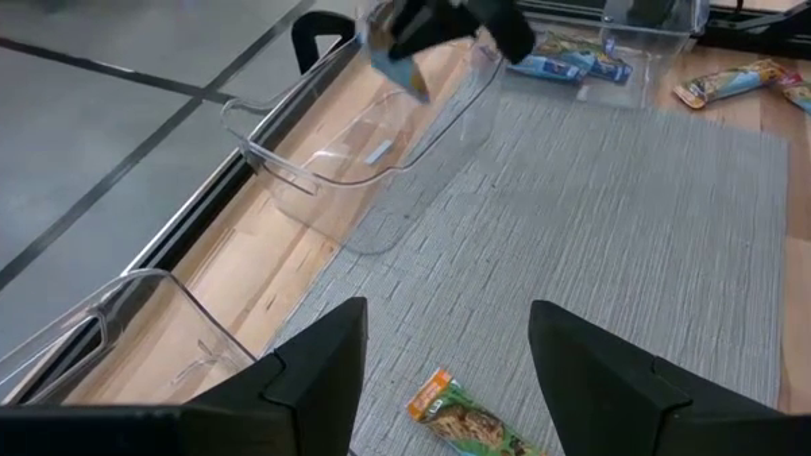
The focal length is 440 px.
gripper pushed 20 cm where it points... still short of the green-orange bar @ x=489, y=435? no
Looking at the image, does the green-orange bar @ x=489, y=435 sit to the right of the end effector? yes
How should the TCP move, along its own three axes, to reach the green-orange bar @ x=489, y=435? right 3.8 cm, down 16.4 cm, forward 13.7 cm
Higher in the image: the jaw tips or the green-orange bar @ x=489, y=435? the jaw tips
